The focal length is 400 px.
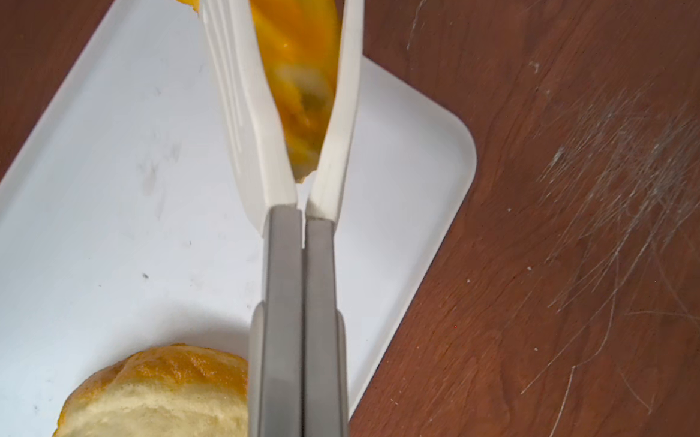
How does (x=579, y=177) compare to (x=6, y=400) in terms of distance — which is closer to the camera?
(x=6, y=400)

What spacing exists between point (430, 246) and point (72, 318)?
0.802 feet

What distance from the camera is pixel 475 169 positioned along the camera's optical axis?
0.995 ft

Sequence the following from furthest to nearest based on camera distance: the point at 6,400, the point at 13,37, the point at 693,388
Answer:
the point at 693,388 > the point at 13,37 > the point at 6,400

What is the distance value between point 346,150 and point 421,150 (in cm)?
20.8

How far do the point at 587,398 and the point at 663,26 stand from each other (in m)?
0.267

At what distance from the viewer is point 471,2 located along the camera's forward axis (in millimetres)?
325

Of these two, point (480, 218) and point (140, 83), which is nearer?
point (140, 83)

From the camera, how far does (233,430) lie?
0.205 meters

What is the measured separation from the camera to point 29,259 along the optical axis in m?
0.239

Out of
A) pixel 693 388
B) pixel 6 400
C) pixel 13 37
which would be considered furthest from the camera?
pixel 693 388

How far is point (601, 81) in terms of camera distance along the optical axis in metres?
0.337

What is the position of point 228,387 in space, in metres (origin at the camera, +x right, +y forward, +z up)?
(-0.068, 0.211, -0.088)

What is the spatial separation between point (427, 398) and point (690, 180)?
0.251m

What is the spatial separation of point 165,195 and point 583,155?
0.301 meters

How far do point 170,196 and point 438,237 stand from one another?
0.185m

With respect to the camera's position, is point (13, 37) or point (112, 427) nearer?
point (112, 427)

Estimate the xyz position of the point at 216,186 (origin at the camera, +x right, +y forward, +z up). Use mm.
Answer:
(-91, 267, 20)

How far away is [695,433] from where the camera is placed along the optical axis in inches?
12.39

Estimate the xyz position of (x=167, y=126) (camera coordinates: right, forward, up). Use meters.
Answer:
(-0.124, 0.267, 0.057)

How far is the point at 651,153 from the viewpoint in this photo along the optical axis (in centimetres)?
33.7

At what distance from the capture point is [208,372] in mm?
213

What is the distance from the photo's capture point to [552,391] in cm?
29.8
